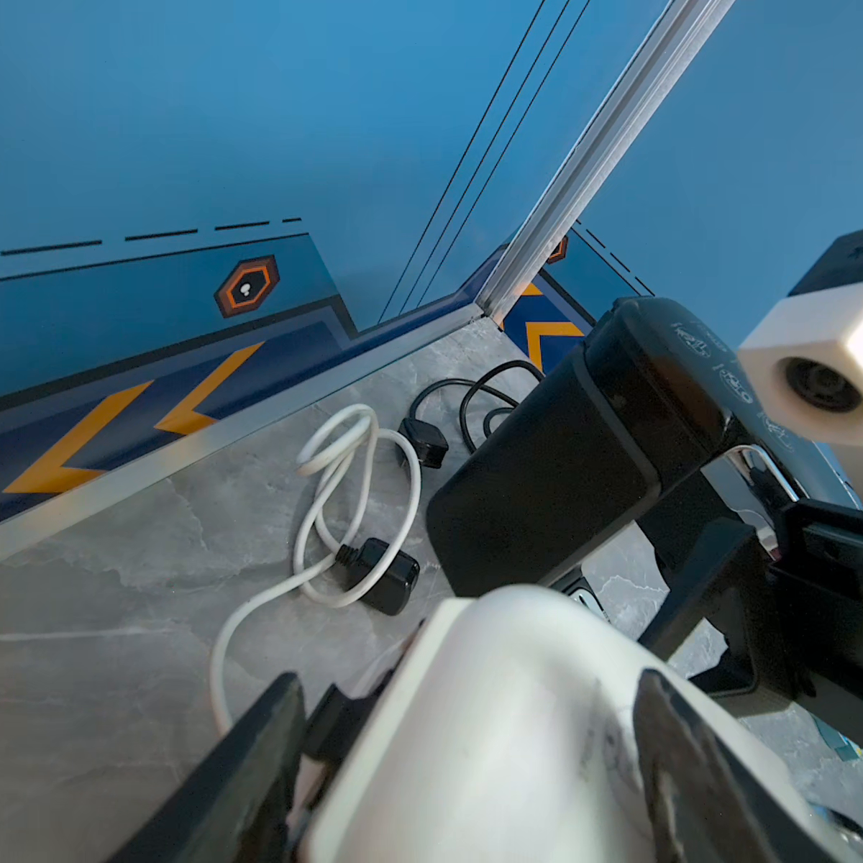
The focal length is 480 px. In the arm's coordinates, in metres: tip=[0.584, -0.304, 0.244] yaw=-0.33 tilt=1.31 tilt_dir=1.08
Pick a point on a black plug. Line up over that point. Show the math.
Black plug: at (423, 433)
Spot straight below the gripper: (473, 697)
Offset right in the picture ≈ 0.064 m (measured in the arm's xy plane; from this camera angle, the point appears left of the landing spot)
Offset up in the picture ≈ 0.262 m
Picture right, in the arm's axes = (cos(yaw), sin(yaw)) = (cos(-0.33), sin(-0.33)) = (0.946, -0.324)
Picture up, in the arm's axes = (-sin(yaw), cos(yaw)) = (0.324, 0.946)
Move = offset right · picture right + offset up · picture up = 0.064 · (0.946, -0.324) + 0.262 · (0.324, 0.946) = (0.145, 0.227) m
Goal = tip + move = (0.584, -0.304) + (0.145, 0.227) = (0.729, -0.077) m
Distance to move = √(0.145² + 0.227²) = 0.269 m
Already lined up (within 0.02 m)? 0.269 ≥ 0.02, so no
